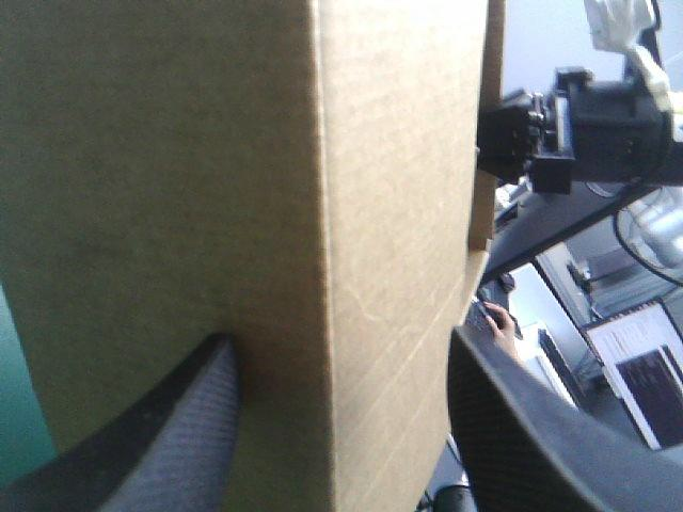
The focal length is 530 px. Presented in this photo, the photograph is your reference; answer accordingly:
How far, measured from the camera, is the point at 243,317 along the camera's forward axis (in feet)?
0.380

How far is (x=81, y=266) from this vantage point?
132mm

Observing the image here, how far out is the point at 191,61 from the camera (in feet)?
0.329

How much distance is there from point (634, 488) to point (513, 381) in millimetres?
31

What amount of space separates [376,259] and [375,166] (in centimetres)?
2.5

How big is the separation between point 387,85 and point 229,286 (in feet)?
0.196

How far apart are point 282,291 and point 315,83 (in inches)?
1.69

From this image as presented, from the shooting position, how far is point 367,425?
145 mm

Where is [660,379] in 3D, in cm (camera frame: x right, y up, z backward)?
(111.7, -51.8, -184.7)

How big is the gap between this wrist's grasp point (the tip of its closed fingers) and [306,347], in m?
0.013

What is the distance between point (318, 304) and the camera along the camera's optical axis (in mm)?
108

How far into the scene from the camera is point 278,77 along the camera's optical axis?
9.4cm

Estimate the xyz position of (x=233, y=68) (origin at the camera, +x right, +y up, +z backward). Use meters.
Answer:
(-0.019, 0.030, -0.097)

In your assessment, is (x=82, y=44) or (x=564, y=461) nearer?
(x=564, y=461)

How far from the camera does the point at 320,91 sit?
0.306 feet

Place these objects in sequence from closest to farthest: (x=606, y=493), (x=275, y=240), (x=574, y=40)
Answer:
(x=606, y=493) → (x=275, y=240) → (x=574, y=40)

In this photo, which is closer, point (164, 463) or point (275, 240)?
point (164, 463)

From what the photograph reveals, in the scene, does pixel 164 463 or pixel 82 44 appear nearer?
pixel 164 463

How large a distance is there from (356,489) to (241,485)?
31 millimetres

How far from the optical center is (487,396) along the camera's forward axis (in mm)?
92

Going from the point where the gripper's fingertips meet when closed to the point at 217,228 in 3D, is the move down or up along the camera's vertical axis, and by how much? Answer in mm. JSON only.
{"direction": "up", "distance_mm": 32}

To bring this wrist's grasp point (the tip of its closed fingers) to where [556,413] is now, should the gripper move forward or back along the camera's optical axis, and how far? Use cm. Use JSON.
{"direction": "back", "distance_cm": 3.9}

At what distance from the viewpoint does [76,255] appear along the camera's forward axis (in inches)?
5.17

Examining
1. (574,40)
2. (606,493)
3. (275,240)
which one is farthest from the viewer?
(574,40)

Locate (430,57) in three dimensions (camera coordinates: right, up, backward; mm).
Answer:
(28, 52, -159)

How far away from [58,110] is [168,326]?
5.5cm

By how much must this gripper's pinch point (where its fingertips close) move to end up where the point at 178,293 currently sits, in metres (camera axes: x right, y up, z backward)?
(-0.038, 0.017, -0.001)
